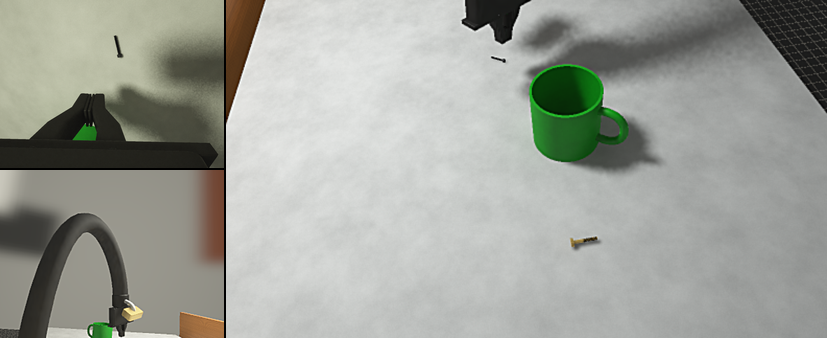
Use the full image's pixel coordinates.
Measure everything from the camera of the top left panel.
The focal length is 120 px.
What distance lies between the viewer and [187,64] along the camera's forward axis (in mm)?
133

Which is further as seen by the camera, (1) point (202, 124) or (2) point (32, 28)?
(1) point (202, 124)

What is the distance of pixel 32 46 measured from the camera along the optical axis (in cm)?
15.3

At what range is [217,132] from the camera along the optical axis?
6.62 inches

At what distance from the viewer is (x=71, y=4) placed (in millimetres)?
124

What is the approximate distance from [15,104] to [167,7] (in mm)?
260

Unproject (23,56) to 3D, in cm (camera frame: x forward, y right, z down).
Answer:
(16.1, -11.8, -3.6)

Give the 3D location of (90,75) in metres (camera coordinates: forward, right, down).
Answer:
(0.158, -0.027, -0.011)

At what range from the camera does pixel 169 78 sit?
14.3 cm

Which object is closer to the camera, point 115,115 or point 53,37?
point 53,37

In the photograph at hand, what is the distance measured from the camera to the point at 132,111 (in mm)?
175

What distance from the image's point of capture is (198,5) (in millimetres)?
108

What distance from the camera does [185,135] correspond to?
0.180 metres

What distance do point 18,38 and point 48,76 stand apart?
0.057m

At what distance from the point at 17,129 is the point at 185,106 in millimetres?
304

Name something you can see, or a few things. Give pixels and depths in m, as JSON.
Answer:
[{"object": "bolt", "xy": [119, 53], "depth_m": 0.135}]

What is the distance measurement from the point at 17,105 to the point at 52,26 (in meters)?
0.158

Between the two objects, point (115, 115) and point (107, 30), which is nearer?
point (107, 30)
